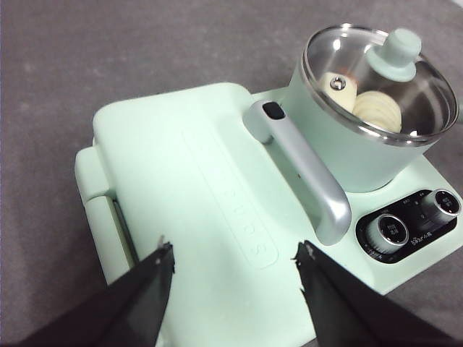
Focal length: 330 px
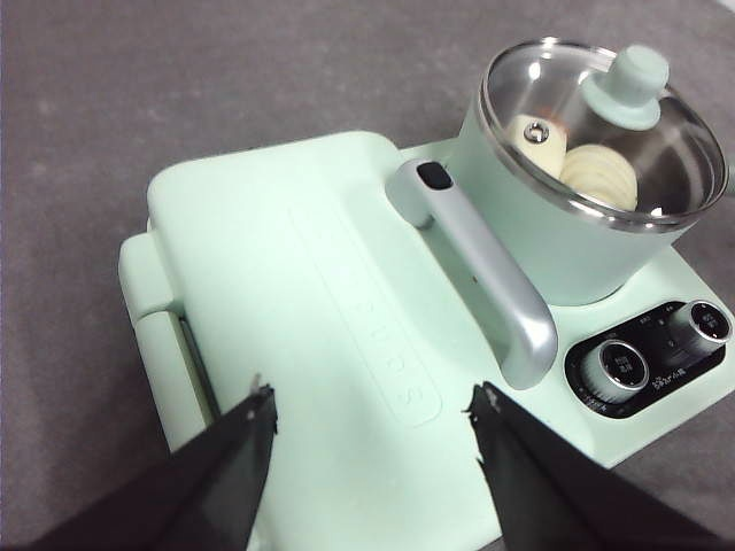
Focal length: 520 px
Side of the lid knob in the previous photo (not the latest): right.
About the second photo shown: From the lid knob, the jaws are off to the left as seen in the photo.
